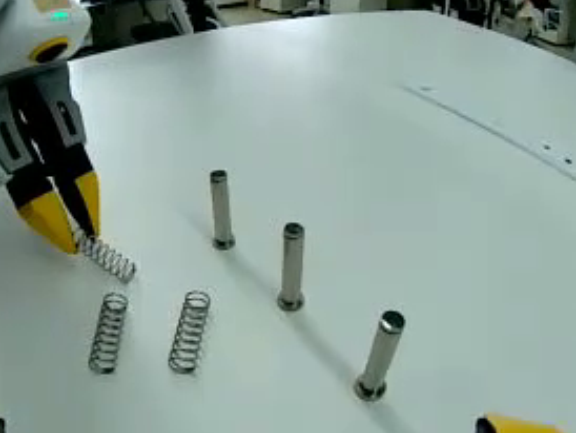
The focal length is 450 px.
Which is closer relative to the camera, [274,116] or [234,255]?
[234,255]

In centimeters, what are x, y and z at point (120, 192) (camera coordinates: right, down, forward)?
(-14.7, -2.2, 37.2)

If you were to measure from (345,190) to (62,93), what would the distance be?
0.242m

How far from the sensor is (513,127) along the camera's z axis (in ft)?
1.667

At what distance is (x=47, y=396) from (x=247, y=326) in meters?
0.125

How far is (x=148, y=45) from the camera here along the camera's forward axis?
0.788m

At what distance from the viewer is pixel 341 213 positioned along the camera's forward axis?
35.3 cm

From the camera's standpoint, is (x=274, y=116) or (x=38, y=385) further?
(x=274, y=116)

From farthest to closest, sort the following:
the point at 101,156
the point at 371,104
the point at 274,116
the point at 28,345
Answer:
1. the point at 371,104
2. the point at 274,116
3. the point at 101,156
4. the point at 28,345

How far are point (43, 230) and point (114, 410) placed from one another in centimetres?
12.8

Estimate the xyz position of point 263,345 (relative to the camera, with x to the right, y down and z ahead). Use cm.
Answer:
(-1.3, 7.4, 24.8)

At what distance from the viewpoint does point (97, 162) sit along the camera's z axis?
0.413 metres

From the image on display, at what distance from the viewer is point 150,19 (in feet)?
8.215

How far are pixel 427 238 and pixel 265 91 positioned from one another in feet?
1.084

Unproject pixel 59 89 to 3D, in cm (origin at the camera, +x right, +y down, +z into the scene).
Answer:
(-15.8, -9.0, 27.3)

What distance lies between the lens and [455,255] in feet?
1.032

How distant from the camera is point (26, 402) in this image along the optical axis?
0.200 meters

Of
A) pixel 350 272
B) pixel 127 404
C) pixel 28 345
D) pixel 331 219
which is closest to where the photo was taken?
pixel 127 404

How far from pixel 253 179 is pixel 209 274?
0.401ft

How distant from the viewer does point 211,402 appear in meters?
0.215

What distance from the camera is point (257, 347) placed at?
0.808ft

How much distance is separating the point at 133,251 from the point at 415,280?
20.2 cm

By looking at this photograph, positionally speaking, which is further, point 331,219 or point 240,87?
point 240,87
